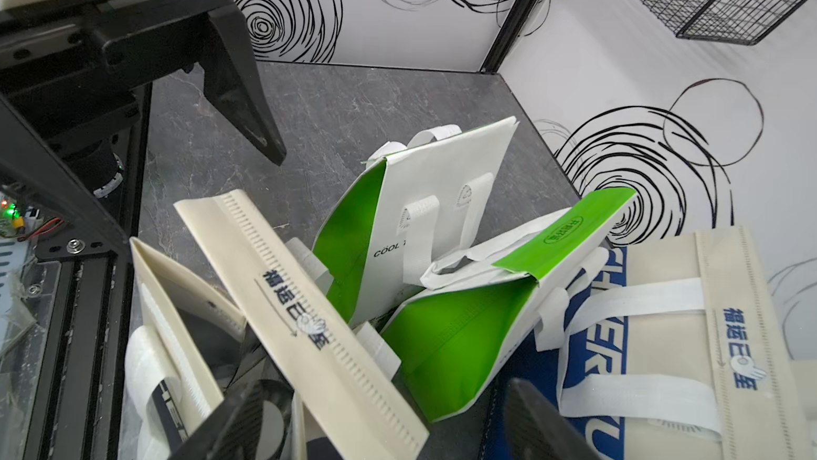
Relative to the end effector, the bag at 407,216 falls on the right.
The end effector reaches the cream flap strip at 365,417 with its fingertips after moving 8 mm left, 28 mm down and 14 mm forward.
The gripper's remaining advance to be level with the bag at 407,216 is 156 mm.
